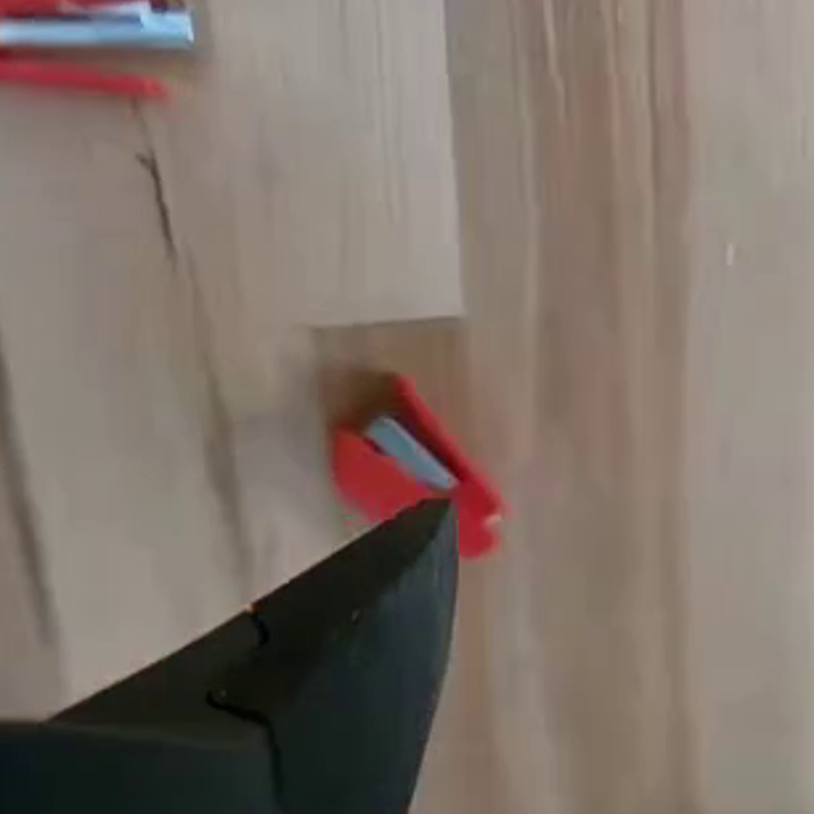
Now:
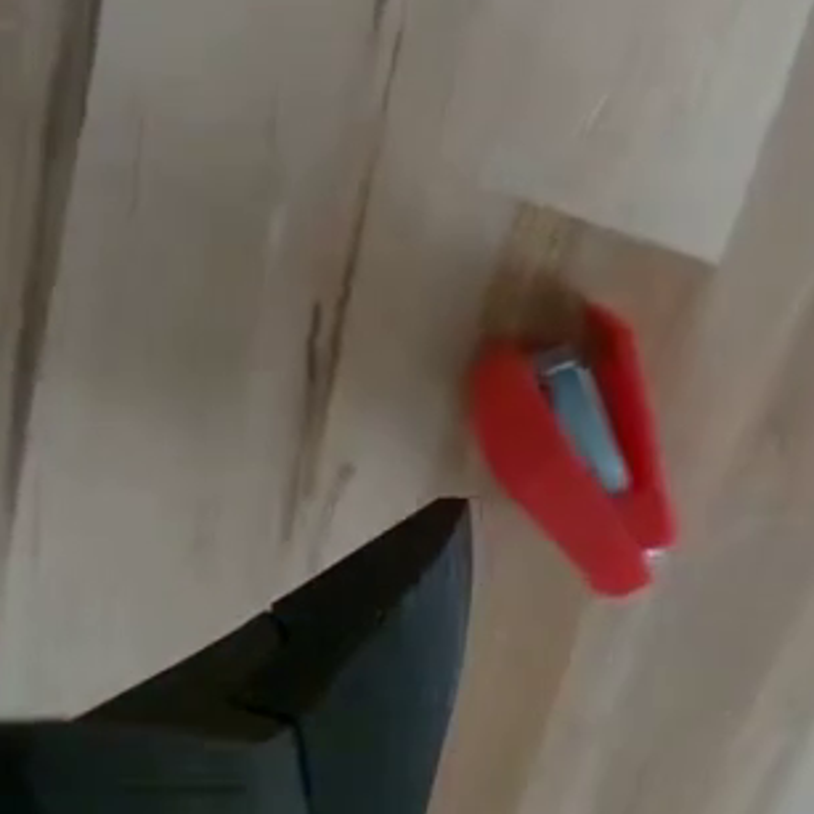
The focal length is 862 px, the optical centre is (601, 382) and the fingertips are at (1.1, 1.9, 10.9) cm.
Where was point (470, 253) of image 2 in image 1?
[298, 375]
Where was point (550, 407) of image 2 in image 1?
[383, 454]
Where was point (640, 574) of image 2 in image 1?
[488, 537]
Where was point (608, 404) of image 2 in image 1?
[419, 437]
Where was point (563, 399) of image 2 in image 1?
[388, 445]
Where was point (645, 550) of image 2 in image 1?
[485, 520]
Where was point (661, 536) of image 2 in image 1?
[492, 509]
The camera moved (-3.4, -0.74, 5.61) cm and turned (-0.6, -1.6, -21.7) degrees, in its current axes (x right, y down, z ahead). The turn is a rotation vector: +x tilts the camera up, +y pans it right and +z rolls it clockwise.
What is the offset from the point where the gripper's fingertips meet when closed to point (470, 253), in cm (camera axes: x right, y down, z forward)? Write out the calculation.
Match in image 1: (298, 375)
Lens distortion: small
Without the rotation = (298, 375) rotated by (0.6, 1.6, 21.7) degrees = (349, 260)
Parallax in x = 349 − 470 = -121 px
Pixels from centre = 349 − 601 = -252 px
Depth = (focal length × move right − pixels from centre × move ahead) / parallax = (862 × (-3.4) − (-252) × 5.61) / (-121) = (-2930.8 − (-1413.72)) / (-121) = -1517.08 / (-121) = 12.5 cm
Right of the camera = (x − centre x) × depth / focal length = (470 − 601) × 12.5 / 862 = -1.9 cm
Down from the camera = (y − centre y) × depth / focal length = (253 − 382) × 12.5 / 862 = -1.9 cm
From the fingertips = (right, down, depth) − fingertips = (-1.9, -1.9, 12.5) − (1.1, 1.9, 10.9) = (-3.0, -3.8, 1.6) cm
Between the fingers? no
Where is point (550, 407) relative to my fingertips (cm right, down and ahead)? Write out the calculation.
Match in image 1: (383, 454)
Lens distortion: small
Without the rotation = (383, 454) rotated by (0.6, 1.6, 21.7) degrees = (399, 364)
Parallax in x = 399 − 550 = -151 px
Pixels from centre = 399 − 601 = -202 px
Depth = (focal length × move right − pixels from centre × move ahead) / parallax = (862 × (-3.4) − (-202) × 5.61) / (-151) = (-2930.8 − (-1133.22)) / (-151) = -1797.58 / (-151) = 11.9 cm
Right of the camera = (x − centre x) × depth / focal length = (550 − 601) × 11.9 / 862 = -0.7 cm
Down from the camera = (y − centre y) × depth / focal length = (407 − 382) × 11.9 / 862 = 0.3 cm
From the fingertips = (right, down, depth) − fingertips = (-0.7, 0.3, 11.9) − (1.1, 1.9, 10.9) = (-1.8, -1.6, 1.0) cm
Between the fingers? maybe
